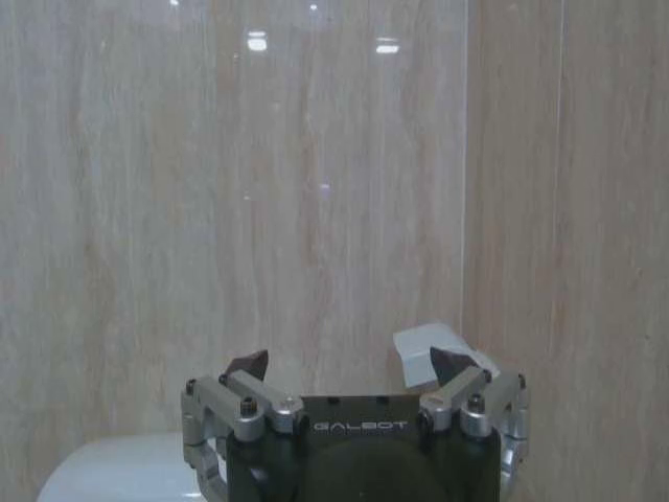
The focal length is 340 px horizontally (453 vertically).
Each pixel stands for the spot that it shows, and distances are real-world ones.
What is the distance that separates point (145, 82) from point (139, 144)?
0.084 metres

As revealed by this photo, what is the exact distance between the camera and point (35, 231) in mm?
587

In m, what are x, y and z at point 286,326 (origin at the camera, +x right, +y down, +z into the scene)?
(-0.098, 0.100, 0.626)

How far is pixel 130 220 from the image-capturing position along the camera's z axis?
1.966 feet

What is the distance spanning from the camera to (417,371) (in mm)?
499

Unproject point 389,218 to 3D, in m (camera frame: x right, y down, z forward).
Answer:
(0.092, -0.051, 0.625)

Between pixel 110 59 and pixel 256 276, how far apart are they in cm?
38.6

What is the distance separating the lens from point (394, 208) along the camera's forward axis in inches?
24.60

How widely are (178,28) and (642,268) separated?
2.286ft

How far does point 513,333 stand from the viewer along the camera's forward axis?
46.5 centimetres

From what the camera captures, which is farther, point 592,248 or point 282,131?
point 282,131

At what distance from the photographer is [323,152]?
61.7cm

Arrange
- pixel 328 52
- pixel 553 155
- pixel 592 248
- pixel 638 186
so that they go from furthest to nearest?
pixel 328 52 > pixel 553 155 > pixel 592 248 > pixel 638 186

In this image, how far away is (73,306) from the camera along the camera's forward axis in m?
0.594

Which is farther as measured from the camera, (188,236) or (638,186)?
(188,236)

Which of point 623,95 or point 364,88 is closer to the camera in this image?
point 623,95

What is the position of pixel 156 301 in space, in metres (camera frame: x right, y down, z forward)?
(-0.333, 0.064, 0.607)

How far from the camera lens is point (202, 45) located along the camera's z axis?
596 mm

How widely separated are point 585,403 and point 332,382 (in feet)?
1.316

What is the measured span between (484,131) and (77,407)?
798 mm

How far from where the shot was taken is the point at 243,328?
2.035 ft

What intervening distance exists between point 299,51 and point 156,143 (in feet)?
0.937

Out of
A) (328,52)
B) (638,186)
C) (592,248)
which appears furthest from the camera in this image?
(328,52)
